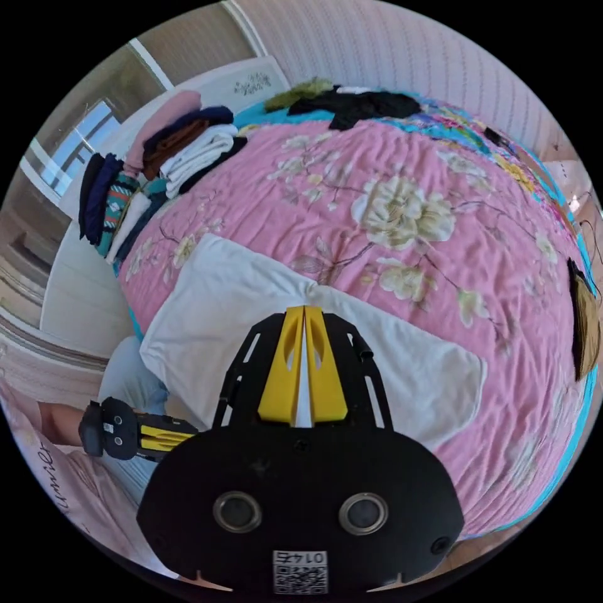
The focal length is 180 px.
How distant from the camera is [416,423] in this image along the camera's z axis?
0.439 ft

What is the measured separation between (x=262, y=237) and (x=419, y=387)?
288 mm

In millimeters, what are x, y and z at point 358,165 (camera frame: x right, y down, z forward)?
(107, -273, 263)

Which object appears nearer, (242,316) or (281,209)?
(242,316)

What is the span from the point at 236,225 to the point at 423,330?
32.4cm

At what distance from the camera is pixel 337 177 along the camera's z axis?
0.27m

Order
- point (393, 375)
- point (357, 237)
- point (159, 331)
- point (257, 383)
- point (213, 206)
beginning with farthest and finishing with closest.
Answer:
point (213, 206)
point (159, 331)
point (357, 237)
point (393, 375)
point (257, 383)

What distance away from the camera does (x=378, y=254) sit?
0.20 m

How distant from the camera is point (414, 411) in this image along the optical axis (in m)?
0.14

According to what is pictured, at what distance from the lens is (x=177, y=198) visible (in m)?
0.43

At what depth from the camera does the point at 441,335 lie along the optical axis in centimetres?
15.2

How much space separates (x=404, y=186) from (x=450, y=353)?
0.866ft

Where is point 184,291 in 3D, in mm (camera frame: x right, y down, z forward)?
(-205, -28, 264)

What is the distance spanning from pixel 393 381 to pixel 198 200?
1.766 ft

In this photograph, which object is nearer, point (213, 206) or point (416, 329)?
point (416, 329)

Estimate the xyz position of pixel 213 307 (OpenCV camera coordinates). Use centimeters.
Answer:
(-13.1, -0.1, 24.1)

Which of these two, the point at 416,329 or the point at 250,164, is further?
the point at 250,164

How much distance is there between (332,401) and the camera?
0.06 m

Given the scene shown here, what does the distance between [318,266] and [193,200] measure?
424 millimetres

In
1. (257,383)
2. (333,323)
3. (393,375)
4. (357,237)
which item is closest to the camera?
(257,383)

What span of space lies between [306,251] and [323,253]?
0.03 meters

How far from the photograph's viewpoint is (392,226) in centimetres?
21.1

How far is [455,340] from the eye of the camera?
14.5 cm
